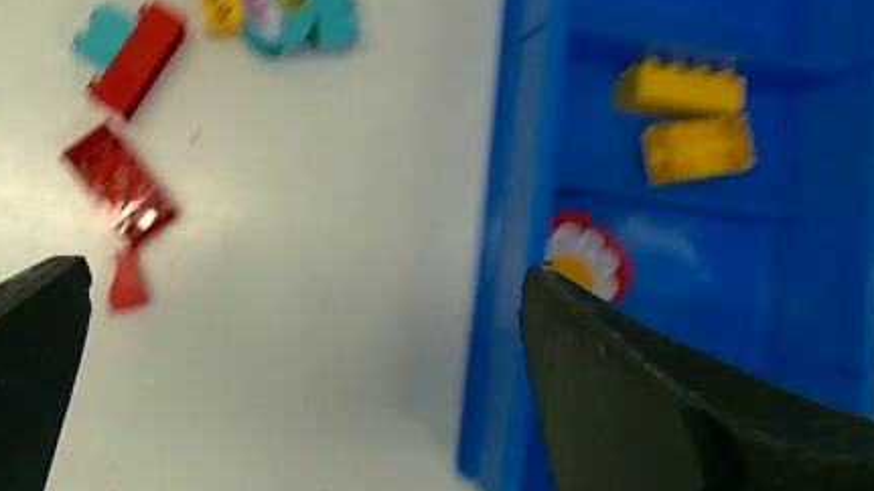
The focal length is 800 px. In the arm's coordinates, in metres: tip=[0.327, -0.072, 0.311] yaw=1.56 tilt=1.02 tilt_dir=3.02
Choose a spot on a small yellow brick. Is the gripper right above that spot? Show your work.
Small yellow brick: at (649, 88)
Spot straight below the gripper: (228, 289)
Offset right in the picture ≈ 0.229 m
Offset up in the picture ≈ 0.113 m
Picture right, in the arm's axes = (cos(yaw), sin(yaw)) = (cos(1.56), sin(1.56)) = (0.011, 1.000)
Picture up, in the arm's axes = (-sin(yaw), cos(yaw)) = (-1.000, 0.011)
Move = offset right * picture right + offset up * picture up = 0.229 * (0.011, 1.000) + 0.113 * (-1.000, 0.011) = (-0.110, 0.230) m
New position = tip + move = (0.327, -0.072) + (-0.110, 0.230) = (0.217, 0.158) m
Length of the move = sqrt((-0.110)^2 + 0.230^2) = 0.255 m
Lined up (within 0.02 m)? 0.255 >= 0.02, so no
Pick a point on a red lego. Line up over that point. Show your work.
Red lego: at (155, 41)
Spot straight below the gripper: (228, 289)
Offset right in the picture ≈ -0.042 m
Offset up in the picture ≈ 0.126 m
Picture right, in the arm's axes = (cos(yaw), sin(yaw)) = (cos(1.56), sin(1.56)) = (0.011, 1.000)
Picture up, in the arm's axes = (-sin(yaw), cos(yaw)) = (-1.000, 0.011)
Move = offset right * picture right + offset up * picture up = -0.042 * (0.011, 1.000) + 0.126 * (-1.000, 0.011) = (-0.126, -0.041) m
New position = tip + move = (0.327, -0.072) + (-0.126, -0.041) = (0.201, -0.113) m
Length of the move = sqrt((-0.126)^2 + (-0.041)^2) = 0.133 m
Lined up before moving (within 0.02 m)? 0.133 >= 0.02, so no
